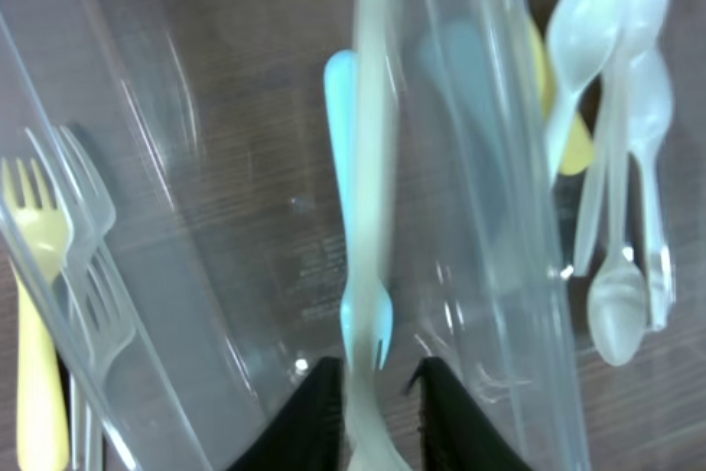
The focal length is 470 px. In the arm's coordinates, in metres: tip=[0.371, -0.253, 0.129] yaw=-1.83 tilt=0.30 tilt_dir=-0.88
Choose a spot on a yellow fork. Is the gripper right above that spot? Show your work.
Yellow fork: pixel (41, 218)
Where the gripper would land: (333, 222)
Offset right in the picture ≈ -0.129 m
Offset up in the picture ≈ 0.006 m
Picture right, in the arm's axes = (cos(yaw), sin(yaw)) = (cos(-1.83), sin(-1.83)) = (-0.256, -0.967)
Picture up, in the arm's axes = (-sin(yaw), cos(yaw)) = (0.967, -0.256)
Move = offset right * picture right + offset up * picture up = -0.129 * (-0.256, -0.967) + 0.006 * (0.967, -0.256) = (0.039, 0.123) m
Target = tip + move = (0.371, -0.253) + (0.039, 0.123) = (0.410, -0.130) m
Length of the move = sqrt(0.039^2 + 0.123^2) = 0.129 m
Lined up (within 0.02 m)? 0.129 >= 0.02, so no
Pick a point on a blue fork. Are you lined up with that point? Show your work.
Blue fork: pixel (342, 62)
Where the gripper would land: (333, 222)
Offset right in the picture ≈ 0.004 m
Offset up in the picture ≈ 0.074 m
Picture right, in the arm's axes = (cos(yaw), sin(yaw)) = (cos(-1.83), sin(-1.83)) = (-0.256, -0.967)
Picture up, in the arm's axes = (-sin(yaw), cos(yaw)) = (0.967, -0.256)
Move = offset right * picture right + offset up * picture up = 0.004 * (-0.256, -0.967) + 0.074 * (0.967, -0.256) = (0.071, -0.023) m
Target = tip + move = (0.371, -0.253) + (0.071, -0.023) = (0.442, -0.276) m
Length of the move = sqrt(0.071^2 + (-0.023)^2) = 0.075 m
Lined up (within 0.02 m)? 0.075 >= 0.02, so no
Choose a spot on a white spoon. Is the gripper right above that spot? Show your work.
White spoon: pixel (650, 90)
Where the gripper would land: (333, 222)
Offset right in the picture ≈ 0.154 m
Offset up in the picture ≈ 0.064 m
Picture right, in the arm's axes = (cos(yaw), sin(yaw)) = (cos(-1.83), sin(-1.83)) = (-0.256, -0.967)
Picture up, in the arm's axes = (-sin(yaw), cos(yaw)) = (0.967, -0.256)
Move = offset right * picture right + offset up * picture up = 0.154 * (-0.256, -0.967) + 0.064 * (0.967, -0.256) = (0.022, -0.165) m
Target = tip + move = (0.371, -0.253) + (0.022, -0.165) = (0.393, -0.418) m
Length of the move = sqrt(0.022^2 + (-0.165)^2) = 0.166 m
Lined up (within 0.02 m)? 0.166 >= 0.02, so no
